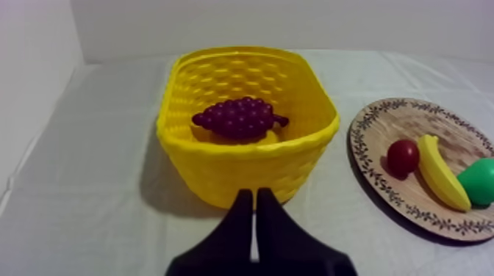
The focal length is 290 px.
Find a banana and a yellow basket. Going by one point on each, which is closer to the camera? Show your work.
Banana: at (439, 174), depth ≈ 32.8 cm
Yellow basket: at (242, 165), depth ≈ 26.2 cm
Comparison: 26.2 < 32.8
Answer: yellow basket
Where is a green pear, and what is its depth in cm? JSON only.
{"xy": [482, 181], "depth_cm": 29.3}
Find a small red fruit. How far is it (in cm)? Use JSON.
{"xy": [403, 157], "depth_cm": 34.9}
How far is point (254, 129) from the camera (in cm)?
40.7
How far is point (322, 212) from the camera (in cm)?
33.3
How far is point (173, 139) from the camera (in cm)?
25.9
